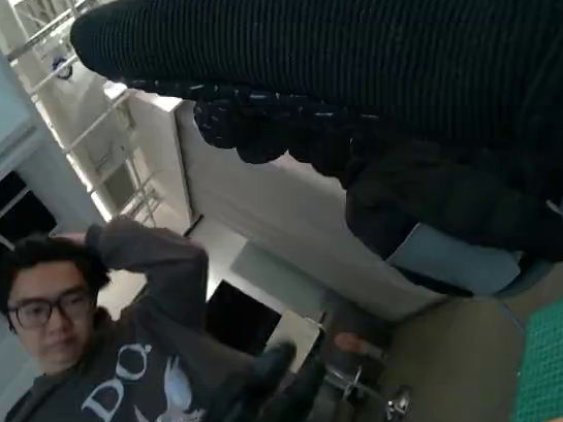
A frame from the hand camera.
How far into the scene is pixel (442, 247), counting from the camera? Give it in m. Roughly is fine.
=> 1.33m
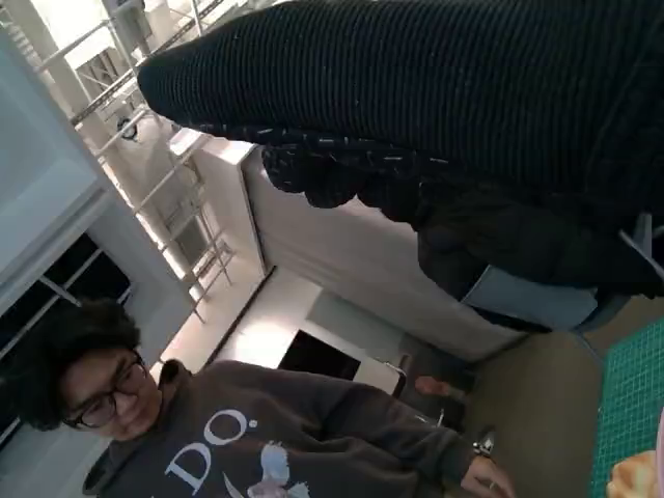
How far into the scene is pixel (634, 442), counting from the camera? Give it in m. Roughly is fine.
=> 0.40m
